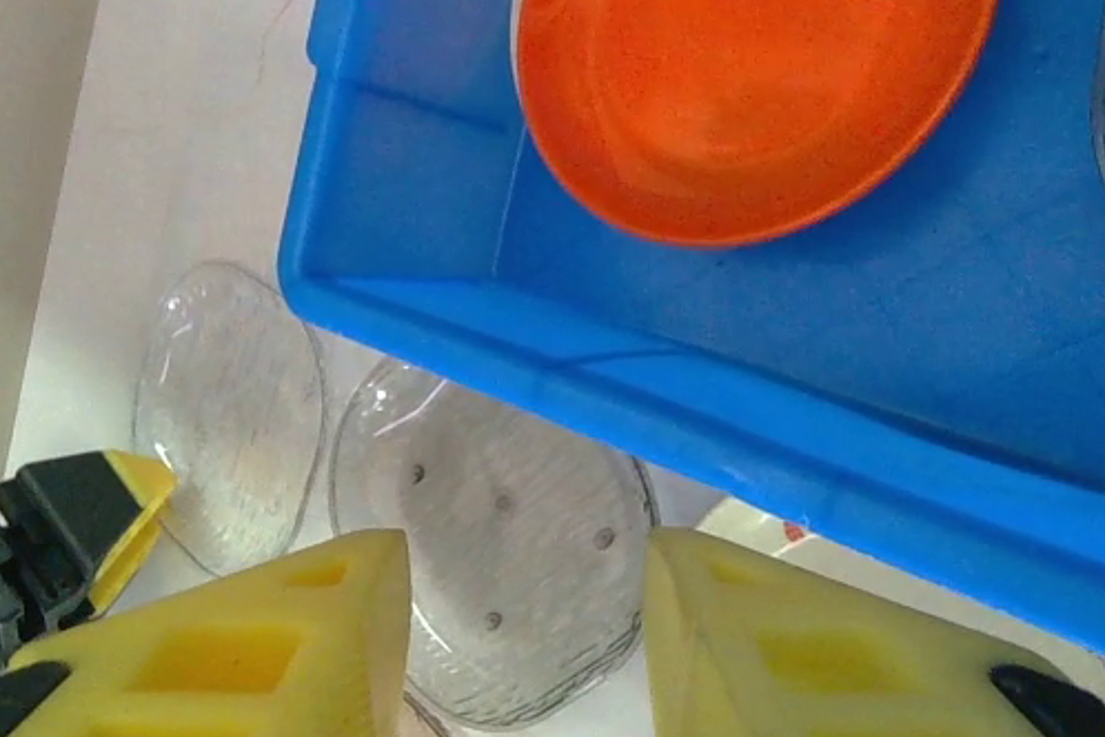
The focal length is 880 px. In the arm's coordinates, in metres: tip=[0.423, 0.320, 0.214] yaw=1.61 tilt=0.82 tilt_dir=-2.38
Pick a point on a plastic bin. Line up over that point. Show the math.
Plastic bin: pixel (955, 380)
Where the gripper would land: (817, 473)
Error right in the image ≈ 0.013 m
Error up in the image ≈ 0.017 m
Image right, in the arm's axes = (cos(yaw), sin(yaw)) = (cos(1.61), sin(1.61)) = (-0.039, 0.999)
Image up, in the arm's axes = (-sin(yaw), cos(yaw)) = (-0.999, -0.039)
Move = error right × image right + error up × image up = 0.013 × (-0.039, 0.999) + 0.017 × (-0.999, -0.039) = (-0.017, 0.012) m
Goal = tip + move = (0.423, 0.320) + (-0.017, 0.012) = (0.406, 0.332) m
Length of the move = √((-0.017)² + 0.012²) = 0.021 m
Lined up before moving (within 0.02 m)? 0.021 ≥ 0.02, so no
